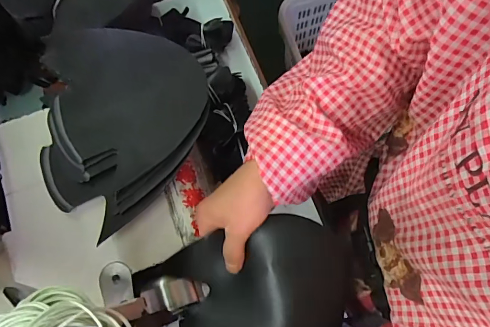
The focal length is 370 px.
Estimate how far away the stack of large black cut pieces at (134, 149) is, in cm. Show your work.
Edge pixels: (99, 28), (99, 245)
True size ≈ 24.3 cm
Size in the image = 245 - 28 = 217 px
Depth = focal length × true size / size in the image = 370 × 24.3 / 217 = 41.4 cm
